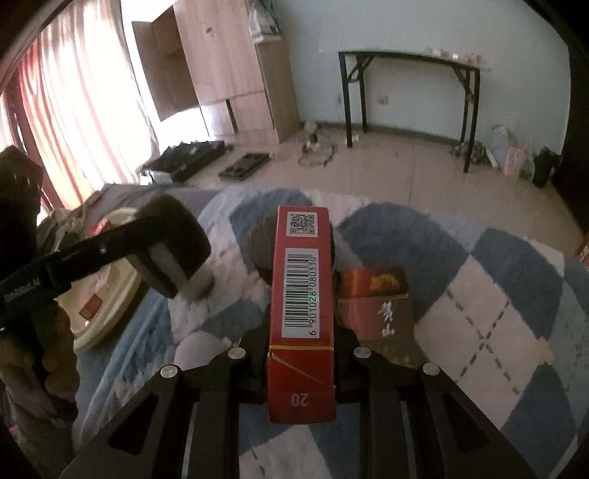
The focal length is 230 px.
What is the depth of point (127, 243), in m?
0.11
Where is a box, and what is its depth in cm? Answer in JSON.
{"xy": [299, 368], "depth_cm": 7.6}
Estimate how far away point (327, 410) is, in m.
0.07
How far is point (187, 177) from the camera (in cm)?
140.3
